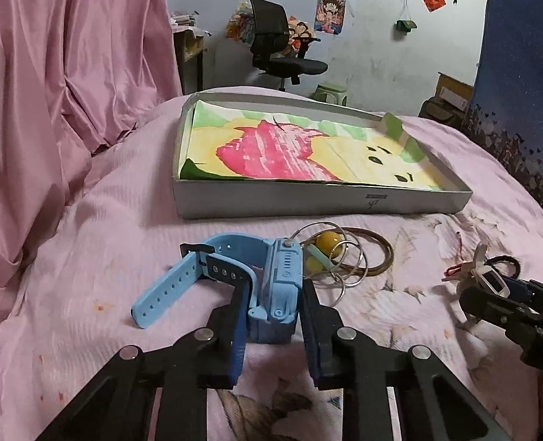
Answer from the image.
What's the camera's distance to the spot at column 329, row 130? 36.5 centimeters
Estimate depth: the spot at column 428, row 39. 165.9 centimeters
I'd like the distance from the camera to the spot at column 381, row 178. 28.0 centimeters
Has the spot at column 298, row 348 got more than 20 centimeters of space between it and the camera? no
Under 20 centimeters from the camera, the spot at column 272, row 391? yes
